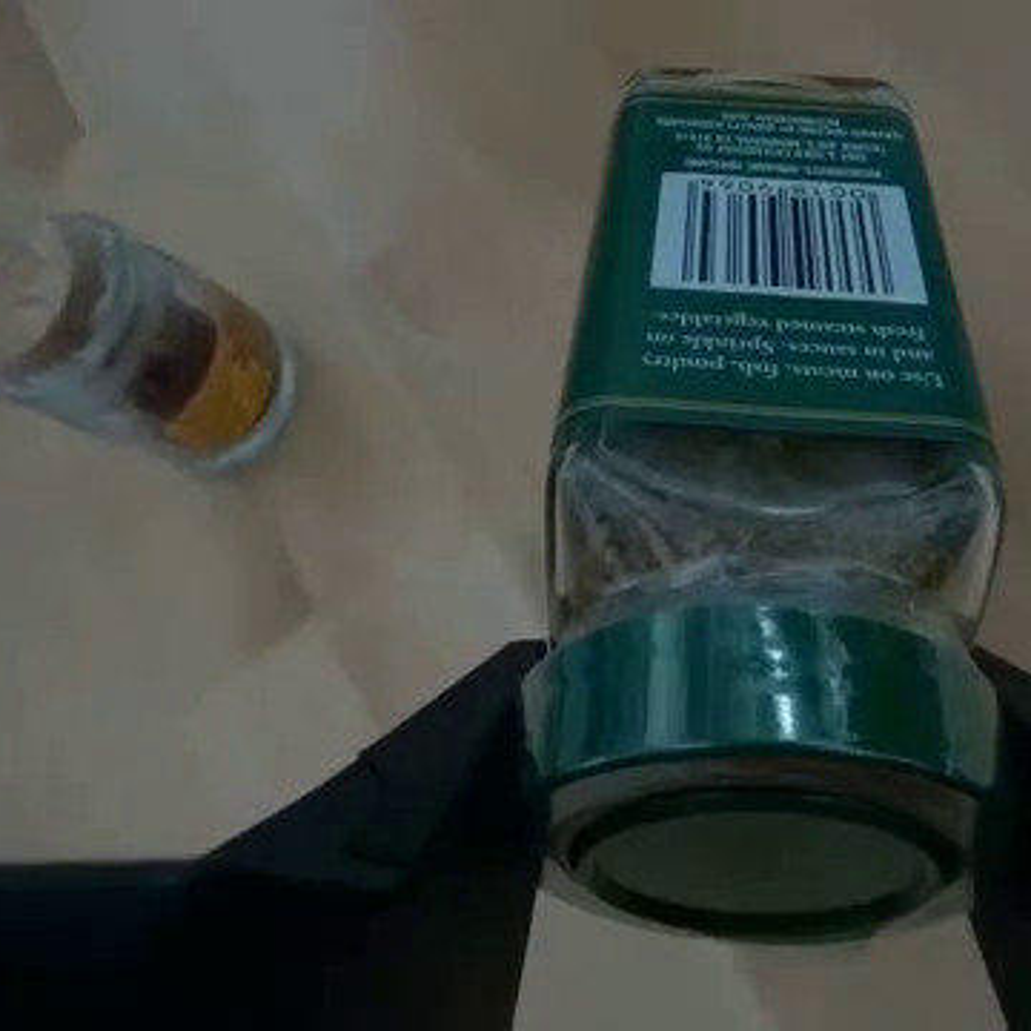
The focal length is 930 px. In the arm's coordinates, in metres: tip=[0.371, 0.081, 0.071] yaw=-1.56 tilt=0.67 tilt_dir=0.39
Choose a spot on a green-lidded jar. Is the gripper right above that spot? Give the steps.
Green-lidded jar: at (766, 711)
Going straight down, the gripper lands at: (738, 677)
Error right in the image ~ 0.010 m
Error up in the image ~ -0.006 m
Image right, in the arm's axes = (cos(yaw), sin(yaw)) = (cos(-1.56), sin(-1.56)) = (0.011, -1.000)
Image up, in the arm's axes = (-sin(yaw), cos(yaw)) = (1.000, 0.011)
Move = error right * image right + error up * image up = 0.010 * (0.011, -1.000) + (-0.006) * (1.000, 0.011) = (-0.006, -0.010) m
Goal = tip + move = (0.371, 0.081) + (-0.006, -0.010) = (0.365, 0.071) m
Distance to move = sqrt((-0.006)**2 + (-0.010)**2) = 0.012 m
Lined up (within 0.02 m)? 0.012 < 0.02, so yes
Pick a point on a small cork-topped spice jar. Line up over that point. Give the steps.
Small cork-topped spice jar: at (121, 345)
Going straight down, the gripper lands at: (738, 677)
Error right in the image ~ -0.120 m
Error up in the image ~ 0.065 m
Image right, in the arm's axes = (cos(yaw), sin(yaw)) = (cos(-1.56), sin(-1.56)) = (0.011, -1.000)
Image up, in the arm's axes = (-sin(yaw), cos(yaw)) = (1.000, 0.011)
Move = error right * image right + error up * image up = -0.120 * (0.011, -1.000) + 0.065 * (1.000, 0.011) = (0.064, 0.121) m
Goal = tip + move = (0.371, 0.081) + (0.064, 0.121) = (0.435, 0.202) m
Distance to move = sqrt(0.064**2 + 0.121**2) = 0.137 m
Lined up already (within 0.02 m)? 0.137 >= 0.02, so no
